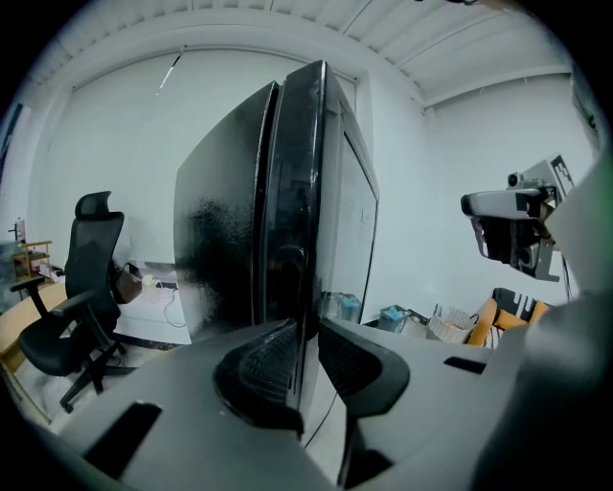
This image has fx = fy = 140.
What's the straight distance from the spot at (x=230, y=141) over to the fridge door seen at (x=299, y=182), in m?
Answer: Approx. 0.09 m
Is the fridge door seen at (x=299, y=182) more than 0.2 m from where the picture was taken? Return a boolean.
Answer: False
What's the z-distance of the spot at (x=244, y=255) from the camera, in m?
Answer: Approx. 0.11 m
